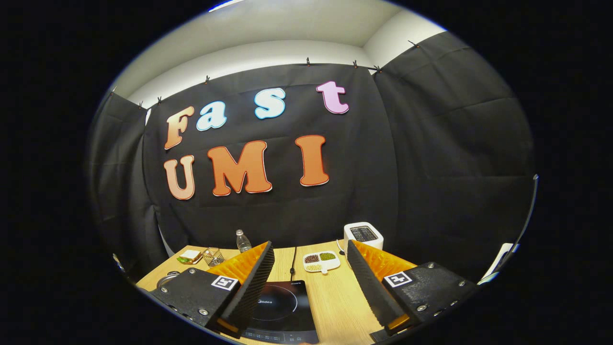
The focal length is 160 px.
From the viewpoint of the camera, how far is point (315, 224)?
0.854 m

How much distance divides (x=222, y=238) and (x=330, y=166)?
85.1 centimetres

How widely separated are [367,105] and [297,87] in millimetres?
487

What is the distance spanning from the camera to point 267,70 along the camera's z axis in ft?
2.816

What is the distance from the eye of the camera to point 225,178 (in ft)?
2.644

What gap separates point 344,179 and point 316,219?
30.6cm

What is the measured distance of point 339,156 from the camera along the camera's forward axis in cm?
85.6

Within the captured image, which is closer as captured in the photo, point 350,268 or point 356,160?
point 350,268

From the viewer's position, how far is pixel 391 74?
29.94 inches

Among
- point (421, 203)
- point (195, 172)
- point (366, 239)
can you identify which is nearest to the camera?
point (366, 239)

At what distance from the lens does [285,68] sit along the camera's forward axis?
87.6 centimetres

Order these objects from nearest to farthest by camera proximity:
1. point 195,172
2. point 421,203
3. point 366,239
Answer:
point 366,239
point 421,203
point 195,172

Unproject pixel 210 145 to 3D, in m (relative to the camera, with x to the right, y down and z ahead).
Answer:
(-0.583, -0.210, 0.780)

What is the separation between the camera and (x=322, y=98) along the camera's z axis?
862mm

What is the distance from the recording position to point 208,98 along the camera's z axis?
30.38 inches

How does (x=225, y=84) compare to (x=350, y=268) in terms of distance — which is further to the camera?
(x=225, y=84)

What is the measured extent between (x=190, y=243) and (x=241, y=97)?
1194mm

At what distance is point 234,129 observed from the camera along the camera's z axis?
0.803m

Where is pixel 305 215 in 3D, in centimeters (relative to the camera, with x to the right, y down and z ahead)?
(-0.9, 25.3, 84.8)

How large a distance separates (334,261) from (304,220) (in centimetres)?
35.0

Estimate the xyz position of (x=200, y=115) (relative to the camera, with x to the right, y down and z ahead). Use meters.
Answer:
(-0.705, -0.455, 0.763)

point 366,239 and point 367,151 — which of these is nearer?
point 366,239

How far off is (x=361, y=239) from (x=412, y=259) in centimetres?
59.4
